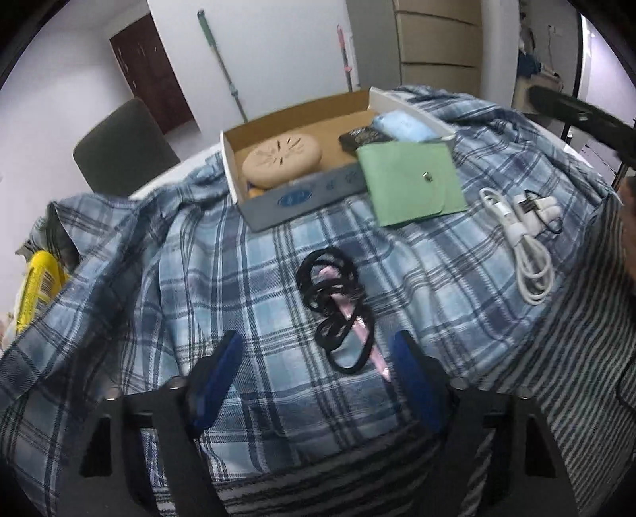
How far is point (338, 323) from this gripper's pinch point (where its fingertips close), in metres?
0.024

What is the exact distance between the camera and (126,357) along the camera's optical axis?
0.159 meters

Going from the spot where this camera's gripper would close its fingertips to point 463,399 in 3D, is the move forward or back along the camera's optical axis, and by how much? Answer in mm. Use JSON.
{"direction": "back", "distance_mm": 72}

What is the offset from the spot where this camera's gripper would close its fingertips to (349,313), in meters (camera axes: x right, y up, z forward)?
(0.020, 0.007, 0.019)

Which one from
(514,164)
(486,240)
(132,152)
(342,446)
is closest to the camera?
(342,446)

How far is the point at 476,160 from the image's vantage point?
223 mm

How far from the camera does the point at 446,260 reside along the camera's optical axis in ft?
0.558

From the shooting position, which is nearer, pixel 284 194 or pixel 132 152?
pixel 284 194

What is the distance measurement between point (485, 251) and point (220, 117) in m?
1.383

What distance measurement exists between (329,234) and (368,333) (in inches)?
3.72

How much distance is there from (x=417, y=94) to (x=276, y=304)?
0.506 meters

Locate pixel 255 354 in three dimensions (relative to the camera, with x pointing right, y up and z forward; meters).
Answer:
(-0.042, -0.059, 0.155)

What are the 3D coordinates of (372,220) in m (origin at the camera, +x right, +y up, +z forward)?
(0.045, 0.039, 0.195)

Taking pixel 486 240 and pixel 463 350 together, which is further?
pixel 486 240

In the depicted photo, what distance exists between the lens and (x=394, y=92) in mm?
402

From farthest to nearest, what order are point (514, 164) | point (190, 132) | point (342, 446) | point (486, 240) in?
1. point (190, 132)
2. point (514, 164)
3. point (486, 240)
4. point (342, 446)

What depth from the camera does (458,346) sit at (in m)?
0.127

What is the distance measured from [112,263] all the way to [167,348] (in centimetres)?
9.7

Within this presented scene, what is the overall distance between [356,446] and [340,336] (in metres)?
0.068

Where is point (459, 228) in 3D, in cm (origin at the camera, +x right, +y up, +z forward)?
(12.4, 3.5, 18.5)

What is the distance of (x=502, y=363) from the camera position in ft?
0.348

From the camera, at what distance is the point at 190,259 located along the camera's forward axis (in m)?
0.190

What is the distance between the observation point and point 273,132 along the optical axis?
311 millimetres

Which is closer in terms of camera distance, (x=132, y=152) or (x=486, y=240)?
(x=486, y=240)

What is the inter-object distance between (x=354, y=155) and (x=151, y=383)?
294 mm

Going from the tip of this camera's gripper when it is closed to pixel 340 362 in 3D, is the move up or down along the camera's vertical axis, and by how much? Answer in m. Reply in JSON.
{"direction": "down", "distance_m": 0.023}

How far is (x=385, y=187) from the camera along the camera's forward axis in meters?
0.183
